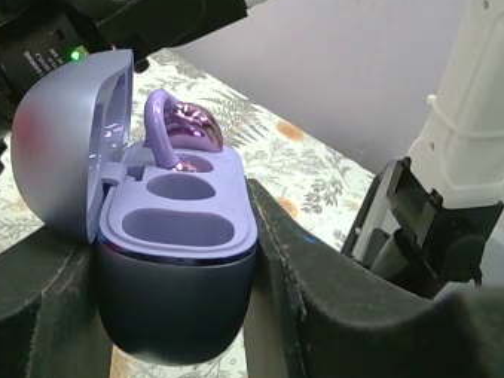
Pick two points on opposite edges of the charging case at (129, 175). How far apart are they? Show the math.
True size ≈ 5.4 cm
Edges: (62, 67), (233, 341)
Apparent size = √((233 - 62)² + (341 - 67)²) = 323 px
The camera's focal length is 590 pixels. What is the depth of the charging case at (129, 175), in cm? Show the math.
Depth = focal length · true size / apparent size = 590 · 5.4 / 323 = 9.9 cm
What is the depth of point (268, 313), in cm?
8.4
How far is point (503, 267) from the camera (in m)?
0.698
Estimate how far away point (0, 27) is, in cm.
31.9
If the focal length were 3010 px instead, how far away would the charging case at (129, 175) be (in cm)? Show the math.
Depth = focal length · true size / apparent size = 3010 · 5.4 / 323 = 50.3 cm
